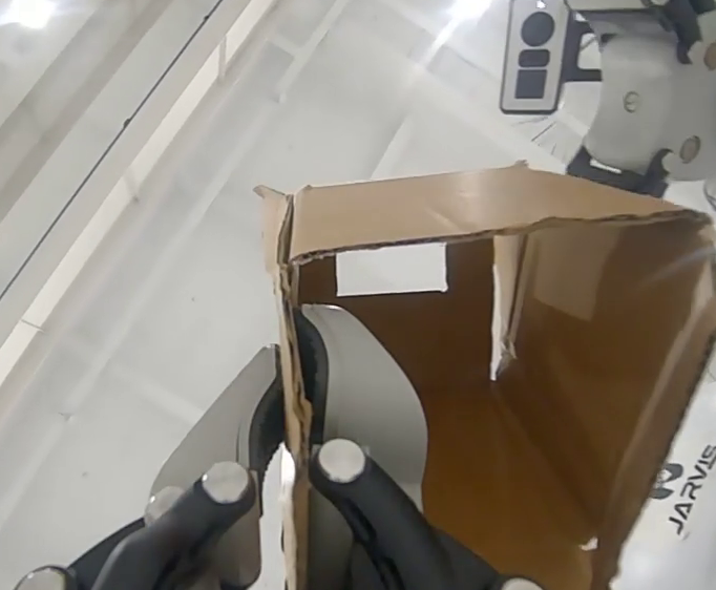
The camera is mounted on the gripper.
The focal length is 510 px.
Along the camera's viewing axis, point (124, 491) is 3.8 m out.
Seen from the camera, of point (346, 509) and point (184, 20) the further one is point (184, 20).
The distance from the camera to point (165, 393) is 4.0 m.
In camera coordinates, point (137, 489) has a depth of 3.9 m.
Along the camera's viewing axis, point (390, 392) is 0.1 m out.
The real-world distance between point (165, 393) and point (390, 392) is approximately 4.2 m.
